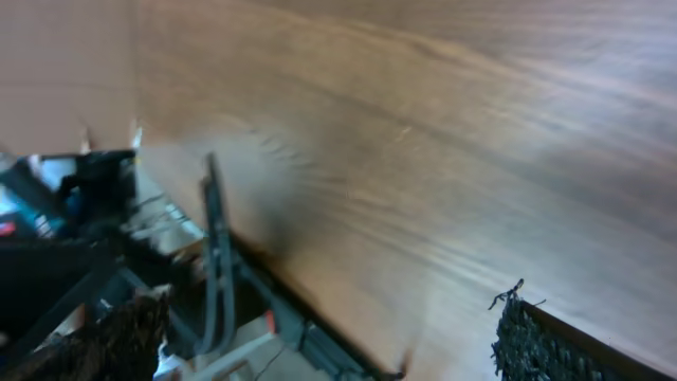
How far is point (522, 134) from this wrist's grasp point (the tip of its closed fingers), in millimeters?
234

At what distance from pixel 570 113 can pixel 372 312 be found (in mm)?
288

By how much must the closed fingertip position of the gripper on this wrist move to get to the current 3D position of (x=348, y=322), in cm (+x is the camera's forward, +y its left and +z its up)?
(34.4, -1.7, -13.6)

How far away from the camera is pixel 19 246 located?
17.7 cm

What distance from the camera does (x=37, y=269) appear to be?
0.575 ft

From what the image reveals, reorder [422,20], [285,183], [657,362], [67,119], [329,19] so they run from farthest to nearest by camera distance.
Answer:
1. [67,119]
2. [285,183]
3. [329,19]
4. [422,20]
5. [657,362]

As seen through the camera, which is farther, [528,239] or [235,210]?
[235,210]

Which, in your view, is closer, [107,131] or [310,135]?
[310,135]

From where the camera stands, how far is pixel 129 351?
0.078 meters

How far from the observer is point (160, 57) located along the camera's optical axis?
681 mm

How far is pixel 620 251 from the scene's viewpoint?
9.22 inches

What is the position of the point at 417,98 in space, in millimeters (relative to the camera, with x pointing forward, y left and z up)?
(317, -76, 83)

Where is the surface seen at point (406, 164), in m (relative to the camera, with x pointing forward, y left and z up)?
(0.338, -0.070, 0.024)

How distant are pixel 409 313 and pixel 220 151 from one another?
40.0 centimetres

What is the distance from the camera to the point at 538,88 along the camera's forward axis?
0.819ft

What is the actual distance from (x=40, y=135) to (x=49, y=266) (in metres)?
0.704

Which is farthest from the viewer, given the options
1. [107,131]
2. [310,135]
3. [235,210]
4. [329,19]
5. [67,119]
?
[107,131]

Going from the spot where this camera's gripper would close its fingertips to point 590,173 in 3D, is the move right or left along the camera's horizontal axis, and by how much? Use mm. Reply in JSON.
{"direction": "right", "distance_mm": 179}

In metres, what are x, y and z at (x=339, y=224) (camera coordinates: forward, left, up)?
(0.418, -0.005, -0.044)

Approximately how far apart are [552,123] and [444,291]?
7.06 inches

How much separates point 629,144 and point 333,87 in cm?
26.8

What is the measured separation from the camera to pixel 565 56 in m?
0.236

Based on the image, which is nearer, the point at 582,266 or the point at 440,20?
the point at 582,266

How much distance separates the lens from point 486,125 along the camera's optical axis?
28.0 cm

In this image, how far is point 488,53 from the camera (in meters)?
0.269

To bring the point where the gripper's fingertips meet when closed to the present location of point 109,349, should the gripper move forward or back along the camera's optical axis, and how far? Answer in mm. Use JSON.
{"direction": "back", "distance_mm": 24}

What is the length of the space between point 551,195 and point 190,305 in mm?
400
